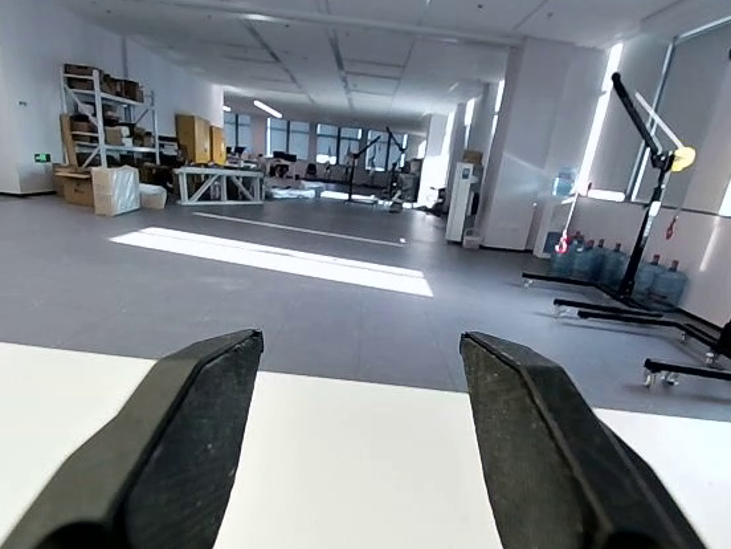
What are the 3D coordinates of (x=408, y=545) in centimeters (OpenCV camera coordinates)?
(3.3, 20.5, 28.9)

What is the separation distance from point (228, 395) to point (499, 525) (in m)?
0.060

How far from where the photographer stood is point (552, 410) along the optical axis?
62 mm

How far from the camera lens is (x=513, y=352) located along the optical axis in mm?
78

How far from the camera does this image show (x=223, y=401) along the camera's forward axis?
0.078 m

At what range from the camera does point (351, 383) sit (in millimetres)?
497

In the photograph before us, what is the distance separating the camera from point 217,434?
0.075m

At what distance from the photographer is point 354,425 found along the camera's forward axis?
0.421m

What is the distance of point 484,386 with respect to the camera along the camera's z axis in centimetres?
8.5

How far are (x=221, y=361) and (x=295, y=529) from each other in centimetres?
28.2

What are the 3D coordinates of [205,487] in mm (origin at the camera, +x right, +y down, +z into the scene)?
(-29, 39, 71)

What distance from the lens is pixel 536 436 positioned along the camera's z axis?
0.062 m

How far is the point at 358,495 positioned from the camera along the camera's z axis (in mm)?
330

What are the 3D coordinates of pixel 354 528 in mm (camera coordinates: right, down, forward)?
(-9, 198, 298)
